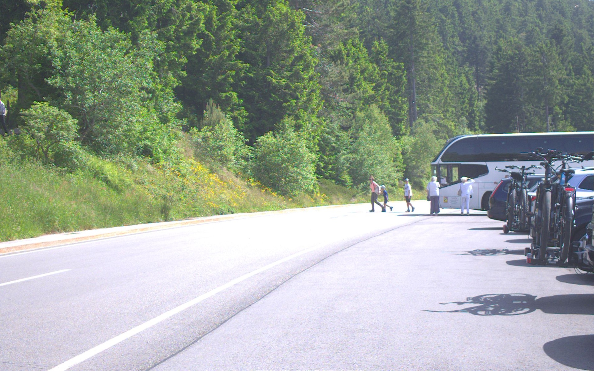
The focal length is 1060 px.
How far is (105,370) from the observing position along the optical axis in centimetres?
817

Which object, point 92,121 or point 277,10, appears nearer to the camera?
point 92,121

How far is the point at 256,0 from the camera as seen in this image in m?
77.9

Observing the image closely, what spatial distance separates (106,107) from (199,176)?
10.1 metres

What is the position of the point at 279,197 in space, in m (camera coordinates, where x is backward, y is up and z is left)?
(-59.88, -0.90, 0.88)

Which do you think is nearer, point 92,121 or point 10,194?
point 10,194

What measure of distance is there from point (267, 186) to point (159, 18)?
42.2 ft

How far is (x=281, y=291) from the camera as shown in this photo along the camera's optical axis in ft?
44.5

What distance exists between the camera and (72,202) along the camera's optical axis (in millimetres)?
33814

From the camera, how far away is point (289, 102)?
7173 centimetres

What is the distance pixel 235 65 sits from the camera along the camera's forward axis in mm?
71165

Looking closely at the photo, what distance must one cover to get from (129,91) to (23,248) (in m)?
19.9

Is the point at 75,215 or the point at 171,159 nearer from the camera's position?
the point at 75,215

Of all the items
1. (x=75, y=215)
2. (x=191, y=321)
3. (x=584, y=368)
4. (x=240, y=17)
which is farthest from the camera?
(x=240, y=17)

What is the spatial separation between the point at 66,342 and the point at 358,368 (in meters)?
3.05

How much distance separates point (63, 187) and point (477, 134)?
18.1m

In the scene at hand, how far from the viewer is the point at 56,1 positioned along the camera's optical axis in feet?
152

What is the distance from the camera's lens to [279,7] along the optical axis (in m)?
71.7

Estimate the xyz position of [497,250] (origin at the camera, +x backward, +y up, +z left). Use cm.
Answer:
(-2016, -131, -384)

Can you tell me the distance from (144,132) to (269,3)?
2910 cm

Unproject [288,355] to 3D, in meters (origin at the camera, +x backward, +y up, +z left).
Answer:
(-8.63, -1.40, 0.05)

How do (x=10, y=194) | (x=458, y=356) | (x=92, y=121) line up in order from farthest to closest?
1. (x=92, y=121)
2. (x=10, y=194)
3. (x=458, y=356)

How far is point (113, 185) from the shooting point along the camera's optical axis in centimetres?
4011
